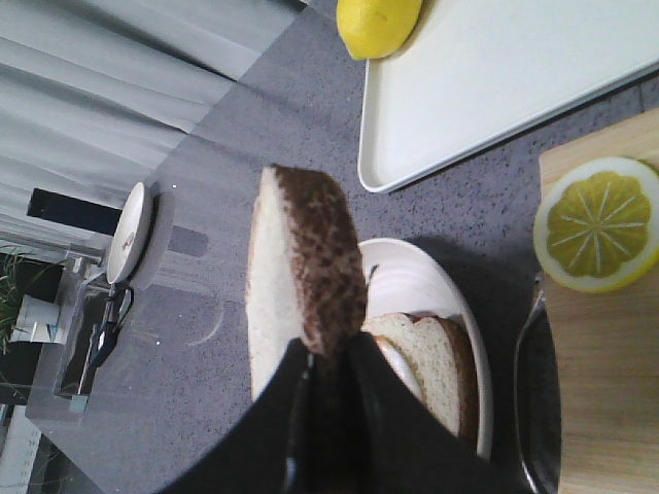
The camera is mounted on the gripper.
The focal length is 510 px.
**Question:** Depth order question: does pixel column 481, row 199 come after pixel column 221, row 142 going away from the camera? (Y/N)
**Answer:** N

**Question:** Depth order question: does pixel column 111, row 393 come after pixel column 97, row 214 going away from the camera? (Y/N)
**Answer:** N

**Question:** Depth order question: does pixel column 655, row 328 come after pixel column 98, row 177 going away from the camera? (Y/N)
**Answer:** N

**Question:** Estimate depth: pixel column 167, row 467.
**Answer:** 58.3 cm

